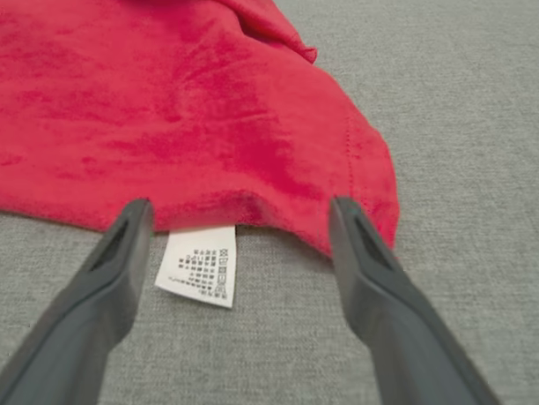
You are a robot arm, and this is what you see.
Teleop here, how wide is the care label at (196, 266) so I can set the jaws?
2.5 cm.
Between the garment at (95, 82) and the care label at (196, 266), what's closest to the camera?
The care label.
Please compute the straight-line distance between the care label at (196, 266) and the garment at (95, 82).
11.3 cm.
